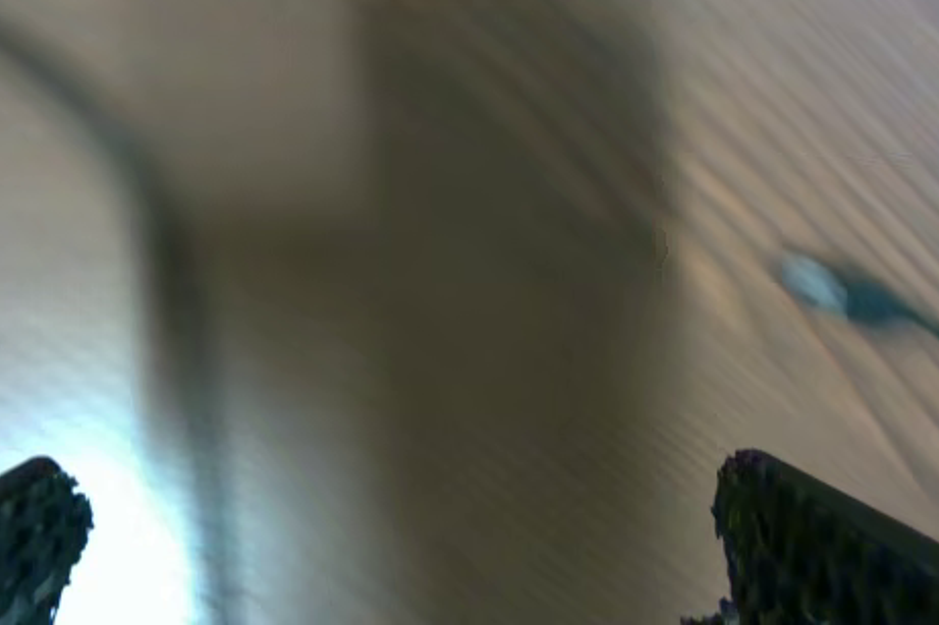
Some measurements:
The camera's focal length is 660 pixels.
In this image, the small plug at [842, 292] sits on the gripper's right.
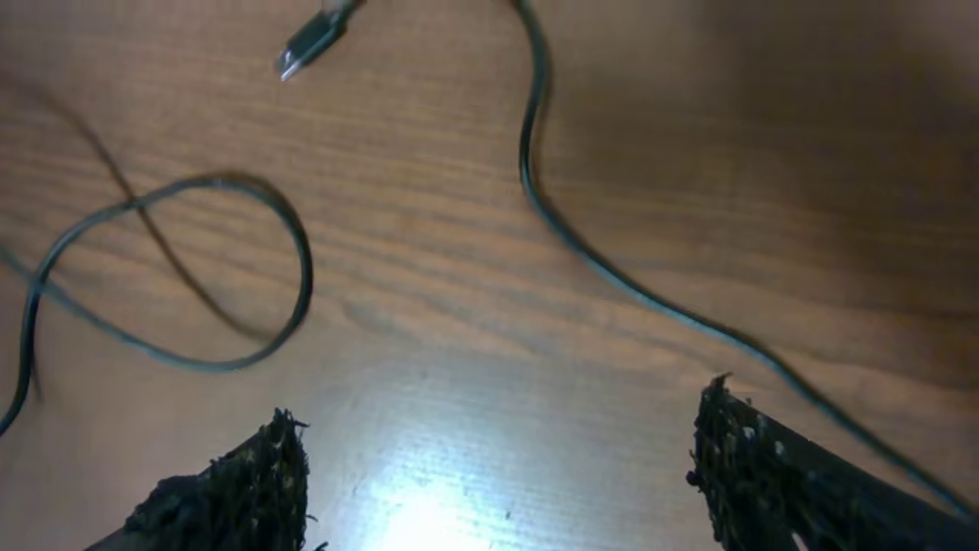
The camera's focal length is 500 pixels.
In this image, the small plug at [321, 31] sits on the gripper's left.
